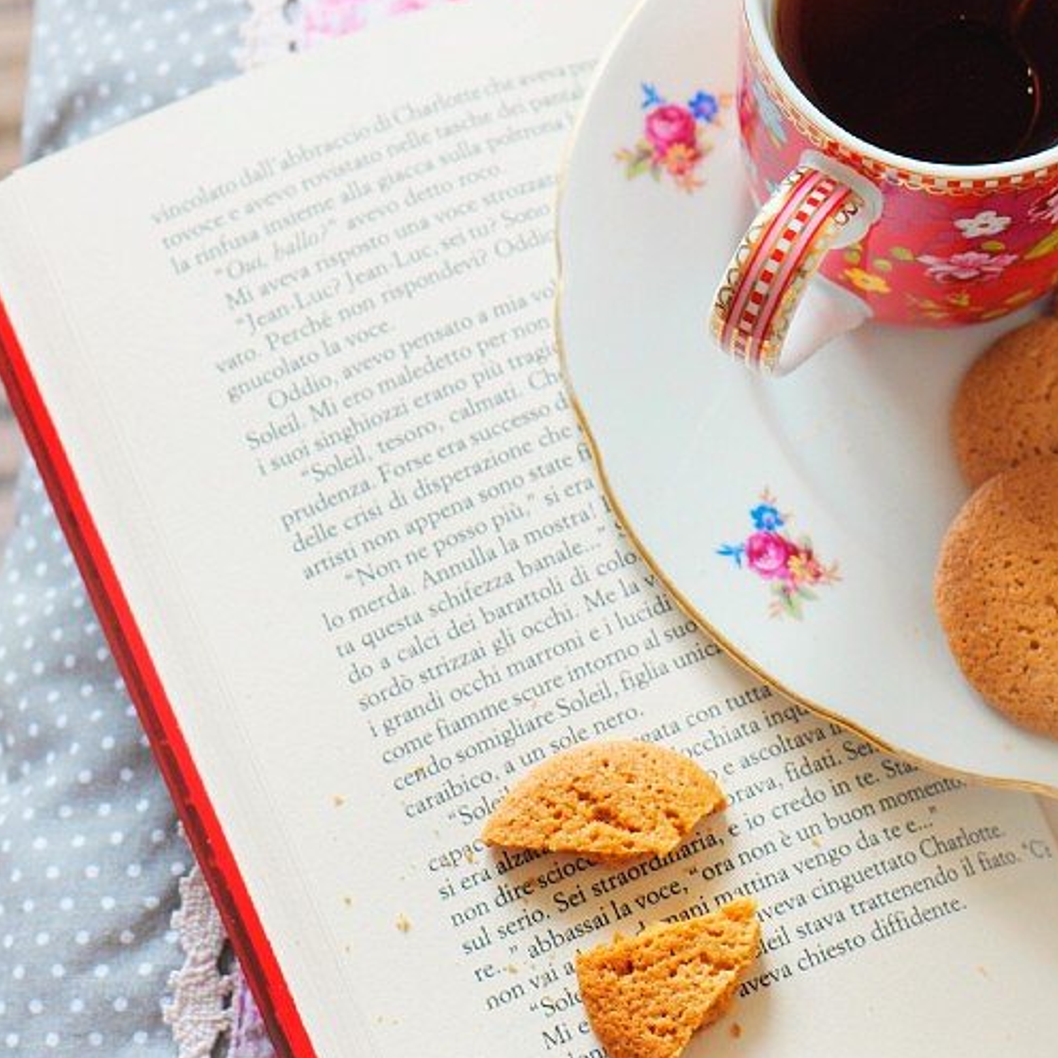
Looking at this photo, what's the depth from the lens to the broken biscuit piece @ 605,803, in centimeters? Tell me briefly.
I'd estimate 47.1 centimetres.

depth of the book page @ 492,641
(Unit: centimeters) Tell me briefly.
It's 48.3 centimetres away.

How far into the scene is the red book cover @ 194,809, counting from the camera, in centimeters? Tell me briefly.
47.7 centimetres or so.

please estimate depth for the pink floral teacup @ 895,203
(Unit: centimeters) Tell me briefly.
44.5 centimetres from the camera.

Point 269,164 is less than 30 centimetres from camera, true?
no

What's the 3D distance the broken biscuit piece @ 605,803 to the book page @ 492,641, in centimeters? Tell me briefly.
Estimated: 3.3 centimetres.

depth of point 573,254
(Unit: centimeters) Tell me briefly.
Maybe 48.7 centimetres.

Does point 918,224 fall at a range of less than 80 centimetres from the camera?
yes

